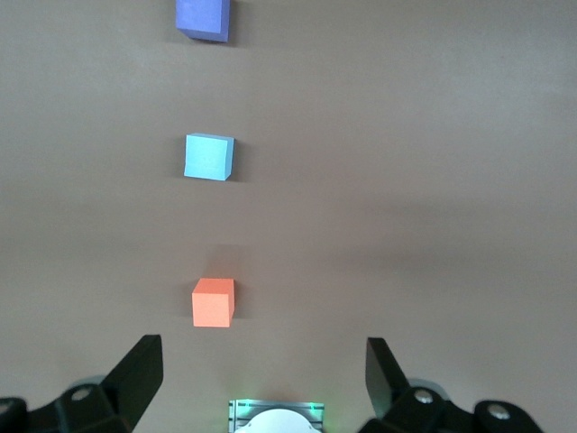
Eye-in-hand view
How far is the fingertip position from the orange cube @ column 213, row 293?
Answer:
439 millimetres
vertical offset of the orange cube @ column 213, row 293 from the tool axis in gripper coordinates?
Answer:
down 114 millimetres
